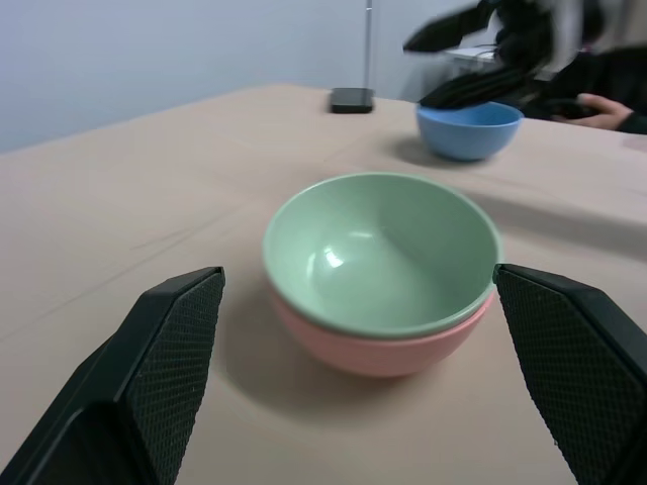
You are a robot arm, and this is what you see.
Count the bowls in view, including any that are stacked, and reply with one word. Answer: Three
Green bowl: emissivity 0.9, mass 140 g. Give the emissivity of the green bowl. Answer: 0.9
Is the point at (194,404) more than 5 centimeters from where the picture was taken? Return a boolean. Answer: True
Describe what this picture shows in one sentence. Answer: A gripper's two dark jaws are on either side of a green bowl nested in a pink bowl on a pale table, with a blue bowl beneath another black gripper in the background.
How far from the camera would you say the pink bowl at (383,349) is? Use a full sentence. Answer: Relative to the camera, the pink bowl at (383,349) sits at a depth of 18.1 centimeters.
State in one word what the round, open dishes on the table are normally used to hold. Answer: Food
